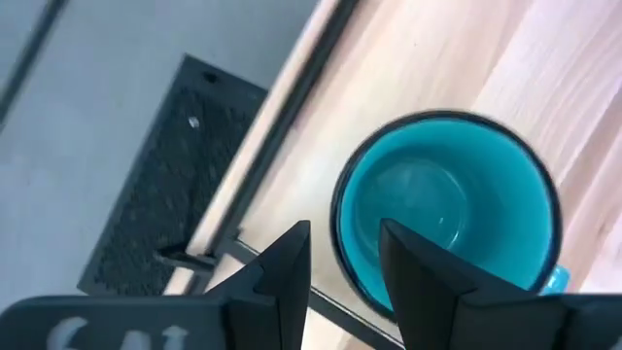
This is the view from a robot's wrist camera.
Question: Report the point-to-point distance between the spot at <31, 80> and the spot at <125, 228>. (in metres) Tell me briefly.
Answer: About 1.252 meters apart.

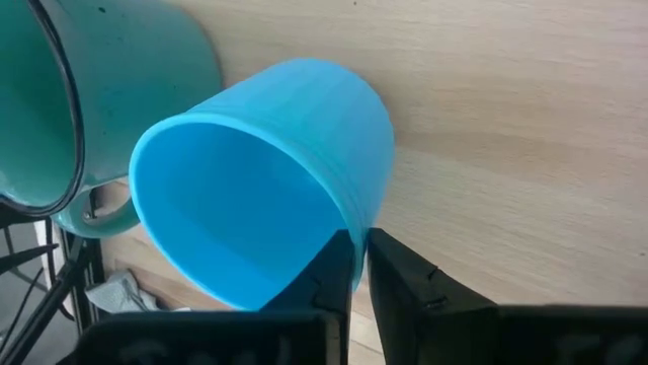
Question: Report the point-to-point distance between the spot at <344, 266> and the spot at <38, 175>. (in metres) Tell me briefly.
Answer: About 0.175 meters apart.

